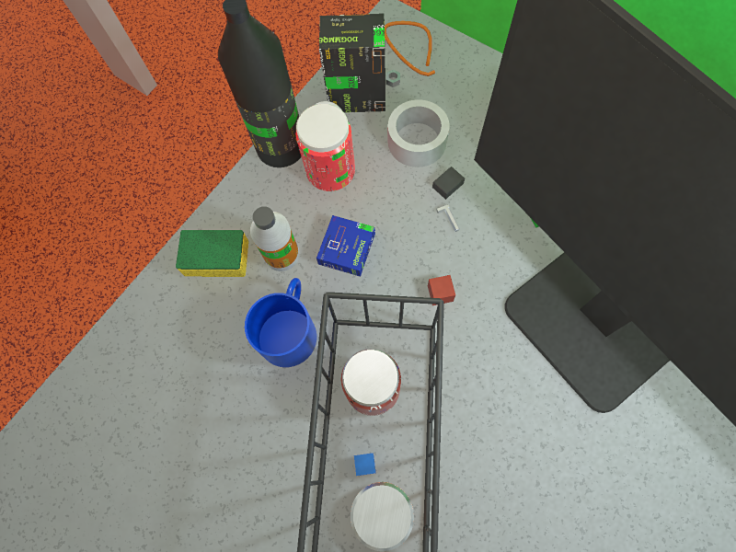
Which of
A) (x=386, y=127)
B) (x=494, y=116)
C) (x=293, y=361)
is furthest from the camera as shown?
(x=386, y=127)

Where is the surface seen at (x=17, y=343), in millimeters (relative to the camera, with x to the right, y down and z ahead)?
(-1168, 226, 1837)

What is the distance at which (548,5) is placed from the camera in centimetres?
50.6

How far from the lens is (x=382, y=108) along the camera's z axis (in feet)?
3.207

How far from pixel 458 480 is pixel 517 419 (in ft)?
0.400

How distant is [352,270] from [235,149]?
1.372 metres

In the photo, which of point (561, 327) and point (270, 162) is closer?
point (561, 327)

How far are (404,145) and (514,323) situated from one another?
0.337 metres

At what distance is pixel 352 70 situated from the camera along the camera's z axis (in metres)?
0.885

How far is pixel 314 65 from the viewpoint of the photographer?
218.1 centimetres

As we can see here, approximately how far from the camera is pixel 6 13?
91.71 inches

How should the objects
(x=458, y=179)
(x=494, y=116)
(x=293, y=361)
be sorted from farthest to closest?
(x=458, y=179)
(x=293, y=361)
(x=494, y=116)

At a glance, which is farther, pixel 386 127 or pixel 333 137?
pixel 386 127

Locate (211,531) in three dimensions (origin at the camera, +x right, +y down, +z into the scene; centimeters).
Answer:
(-21.8, 35.4, 76.4)

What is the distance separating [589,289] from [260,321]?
0.508m

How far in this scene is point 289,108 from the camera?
32.94 inches

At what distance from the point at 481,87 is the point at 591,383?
1.794ft

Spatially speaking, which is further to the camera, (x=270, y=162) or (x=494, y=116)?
(x=270, y=162)

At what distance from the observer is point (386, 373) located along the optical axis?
724 millimetres

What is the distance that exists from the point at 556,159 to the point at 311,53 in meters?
1.789

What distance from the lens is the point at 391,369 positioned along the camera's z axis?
2.381 ft

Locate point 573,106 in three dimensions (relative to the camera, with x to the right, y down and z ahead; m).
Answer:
(0.209, -0.173, 0.561)

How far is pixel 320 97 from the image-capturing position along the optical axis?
1.003m
